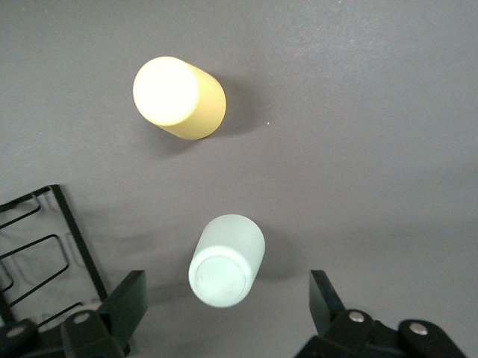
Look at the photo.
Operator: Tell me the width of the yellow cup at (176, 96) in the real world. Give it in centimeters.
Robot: 5.8 cm wide.
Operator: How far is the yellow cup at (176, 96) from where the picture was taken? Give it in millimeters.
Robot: It's 233 mm away.
